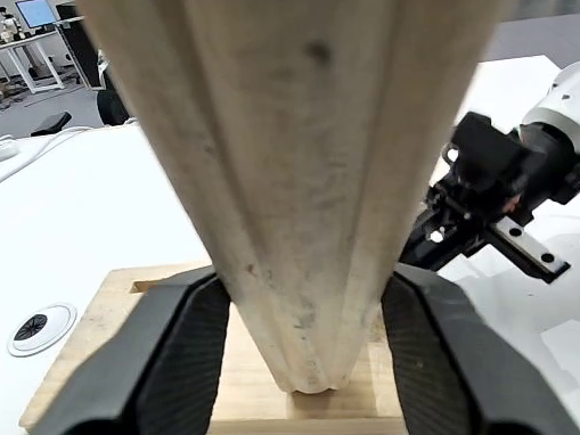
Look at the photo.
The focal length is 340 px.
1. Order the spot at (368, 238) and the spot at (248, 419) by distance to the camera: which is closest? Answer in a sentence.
The spot at (368, 238) is closer.
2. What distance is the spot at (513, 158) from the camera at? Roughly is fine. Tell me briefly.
About 16 cm from the camera.
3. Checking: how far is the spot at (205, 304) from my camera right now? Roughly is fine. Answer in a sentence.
I'd estimate 8 cm.
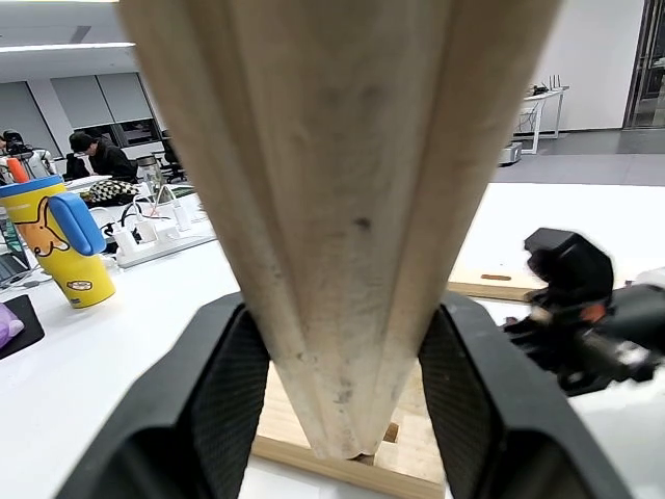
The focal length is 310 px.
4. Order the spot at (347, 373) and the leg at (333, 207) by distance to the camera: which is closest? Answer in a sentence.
The leg at (333, 207) is closer.
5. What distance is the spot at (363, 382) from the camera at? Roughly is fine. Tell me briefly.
About 9 cm from the camera.
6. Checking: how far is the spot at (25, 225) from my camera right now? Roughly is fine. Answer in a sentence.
I'd estimate 46 cm.
